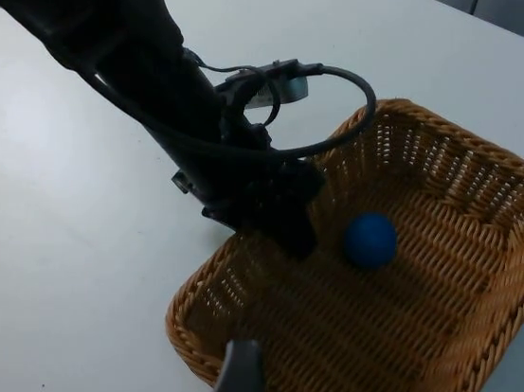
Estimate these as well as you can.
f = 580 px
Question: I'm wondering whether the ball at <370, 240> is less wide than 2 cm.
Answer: no

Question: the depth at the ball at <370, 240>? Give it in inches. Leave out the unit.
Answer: 17.8

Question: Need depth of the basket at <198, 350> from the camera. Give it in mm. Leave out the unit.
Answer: 401

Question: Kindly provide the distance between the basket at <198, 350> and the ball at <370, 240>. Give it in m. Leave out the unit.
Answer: 0.161

